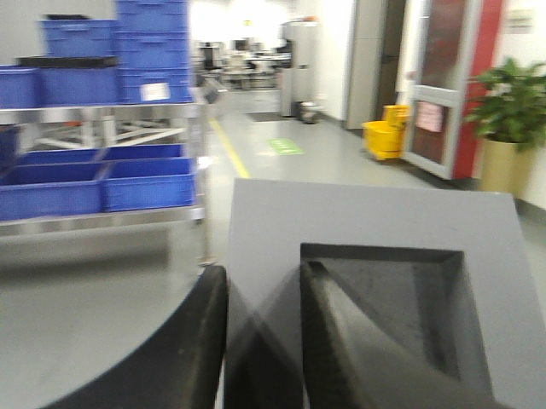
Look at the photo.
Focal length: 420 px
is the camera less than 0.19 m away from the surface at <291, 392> Yes.
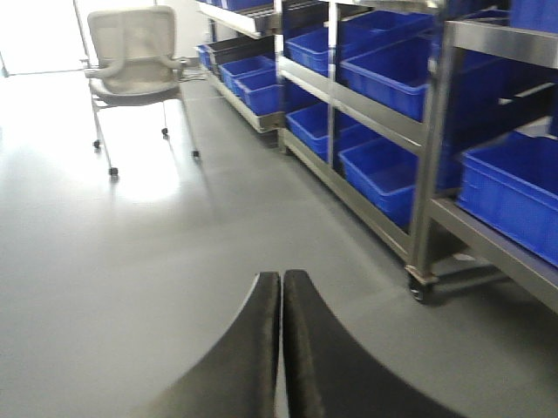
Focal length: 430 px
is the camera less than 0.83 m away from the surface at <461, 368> No.
